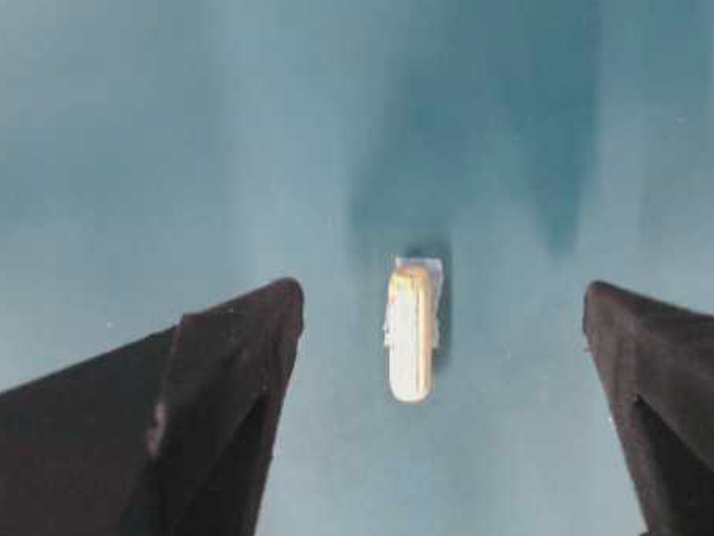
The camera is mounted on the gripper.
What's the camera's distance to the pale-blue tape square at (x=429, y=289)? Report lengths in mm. The depth is 156 mm.
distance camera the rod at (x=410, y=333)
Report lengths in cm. It's 15.7 cm away.
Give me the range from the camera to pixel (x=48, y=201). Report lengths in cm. Roughly 15.8 cm from the viewpoint.
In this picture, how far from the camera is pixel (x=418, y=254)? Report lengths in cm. Maybe 16.0 cm.
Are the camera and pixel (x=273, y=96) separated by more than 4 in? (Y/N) Y.
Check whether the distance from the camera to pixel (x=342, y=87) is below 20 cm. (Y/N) Y.
